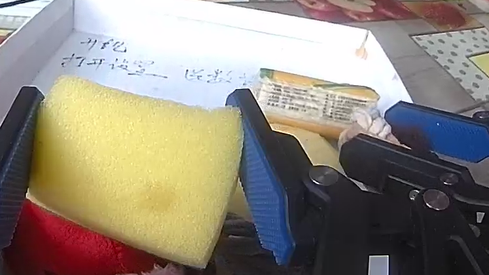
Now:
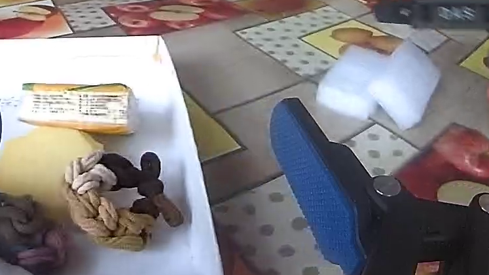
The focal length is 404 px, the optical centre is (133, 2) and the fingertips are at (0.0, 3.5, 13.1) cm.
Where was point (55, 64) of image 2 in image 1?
[248, 40]
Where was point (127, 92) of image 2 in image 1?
[375, 98]
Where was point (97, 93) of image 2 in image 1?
[345, 94]
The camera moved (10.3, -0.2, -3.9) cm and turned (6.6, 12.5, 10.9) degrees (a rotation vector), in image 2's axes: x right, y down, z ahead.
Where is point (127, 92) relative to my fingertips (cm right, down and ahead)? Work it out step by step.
In image 1: (375, 98)
Lens distortion: too large to triangulate
Estimated depth ≈ 24.7 cm
Right of the camera = (x - centre x) × depth / focal length = (127 - 133) × 24.7 / 404 = -0.4 cm
Down from the camera = (y - centre y) × depth / focal length = (92 - 2) × 24.7 / 404 = 5.5 cm
Offset = (right, down, depth) - fingertips = (-0.4, 5.5, 24.7) - (0.0, 3.5, 13.1) = (-0.4, 2.0, 11.6) cm
Between the fingers? no
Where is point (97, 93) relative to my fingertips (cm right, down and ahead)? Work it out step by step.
In image 1: (345, 94)
Lens distortion: too large to triangulate
Estimated depth ≈ 24.7 cm
Right of the camera = (x - centre x) × depth / focal length = (97 - 133) × 24.7 / 404 = -2.2 cm
Down from the camera = (y - centre y) × depth / focal length = (93 - 2) × 24.7 / 404 = 5.6 cm
Offset = (right, down, depth) - fingertips = (-2.2, 5.6, 24.7) - (0.0, 3.5, 13.1) = (-2.2, 2.1, 11.6) cm
Between the fingers? no
